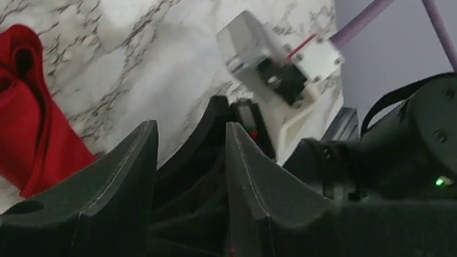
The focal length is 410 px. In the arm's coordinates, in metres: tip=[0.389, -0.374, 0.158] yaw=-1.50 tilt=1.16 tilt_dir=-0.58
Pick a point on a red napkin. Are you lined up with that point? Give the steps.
Red napkin: pixel (1, 113)
Going straight down, the gripper lands at: (32, 109)
Gap right in the image ≈ -0.017 m
Gap up in the image ≈ -0.001 m
Image right, in the arm's axes = (cos(yaw), sin(yaw)) = (cos(-1.50), sin(-1.50)) = (0.071, -0.997)
Image up, in the arm's axes = (-sin(yaw), cos(yaw)) = (0.997, 0.071)
Move = gap right · image right + gap up · image up = -0.017 · (0.071, -0.997) + (-0.001) · (0.997, 0.071) = (-0.002, 0.017) m
Goal = tip + move = (0.389, -0.374) + (-0.002, 0.017) = (0.387, -0.357) m
Distance to move = √((-0.002)² + 0.017²) = 0.017 m
Lined up (within 0.02 m)? 0.017 < 0.02, so yes
